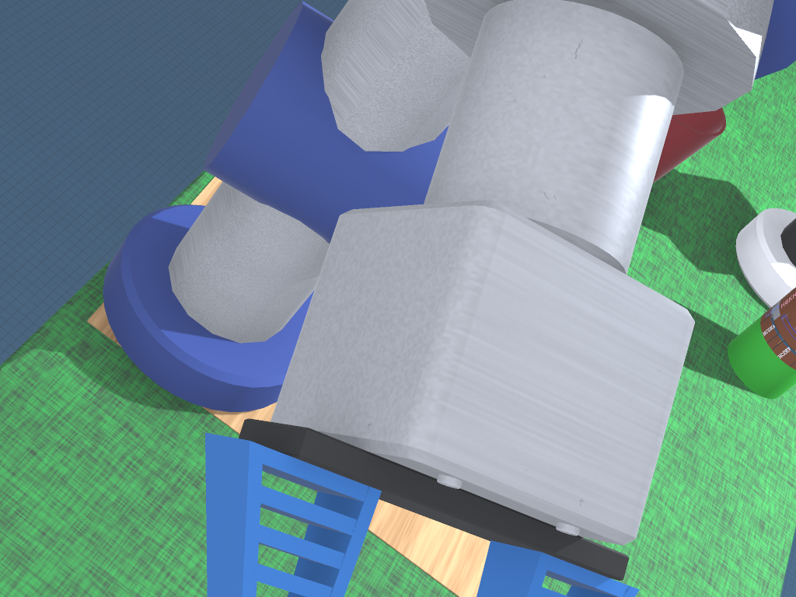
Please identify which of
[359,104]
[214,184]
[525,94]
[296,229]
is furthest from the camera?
[214,184]

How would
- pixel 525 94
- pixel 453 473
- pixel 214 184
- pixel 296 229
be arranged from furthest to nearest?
pixel 214 184, pixel 296 229, pixel 525 94, pixel 453 473

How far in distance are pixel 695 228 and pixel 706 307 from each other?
0.324 ft

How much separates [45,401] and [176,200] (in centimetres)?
19.8

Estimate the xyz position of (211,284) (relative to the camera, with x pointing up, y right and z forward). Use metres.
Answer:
(0.008, -0.105, 0.792)

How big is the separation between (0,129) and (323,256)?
4.964 ft

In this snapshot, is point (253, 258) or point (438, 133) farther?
point (253, 258)

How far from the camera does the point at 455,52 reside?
2.169 feet

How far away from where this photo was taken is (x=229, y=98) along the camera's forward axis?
2499 mm

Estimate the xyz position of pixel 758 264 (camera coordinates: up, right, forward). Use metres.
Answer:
(0.030, 0.316, 1.232)

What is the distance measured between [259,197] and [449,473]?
1.596 ft

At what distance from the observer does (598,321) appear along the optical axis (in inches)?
11.34

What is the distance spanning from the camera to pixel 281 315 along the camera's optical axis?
2.663ft

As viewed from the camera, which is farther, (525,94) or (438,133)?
(438,133)

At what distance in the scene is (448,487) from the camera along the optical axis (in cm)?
28.6

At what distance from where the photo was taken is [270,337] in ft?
2.74

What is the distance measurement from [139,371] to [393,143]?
0.721 ft

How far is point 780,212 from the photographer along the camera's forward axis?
4.199 feet

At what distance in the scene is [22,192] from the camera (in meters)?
2.10

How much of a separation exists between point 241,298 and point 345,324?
50.3 centimetres

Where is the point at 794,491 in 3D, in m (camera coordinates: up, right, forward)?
(-0.150, 0.308, 1.091)

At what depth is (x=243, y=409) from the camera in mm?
829

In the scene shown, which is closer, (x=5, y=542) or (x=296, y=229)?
(x=5, y=542)
